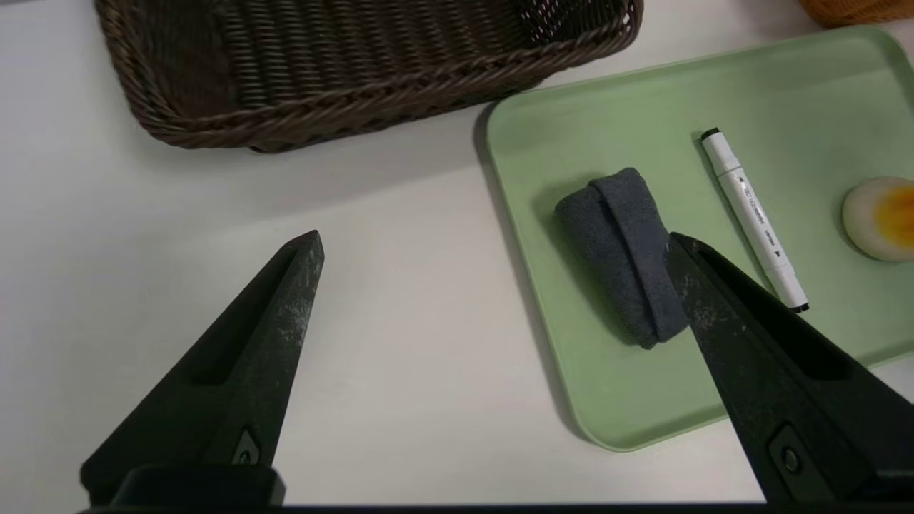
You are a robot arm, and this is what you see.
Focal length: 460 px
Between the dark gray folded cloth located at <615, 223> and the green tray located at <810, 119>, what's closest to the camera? the dark gray folded cloth
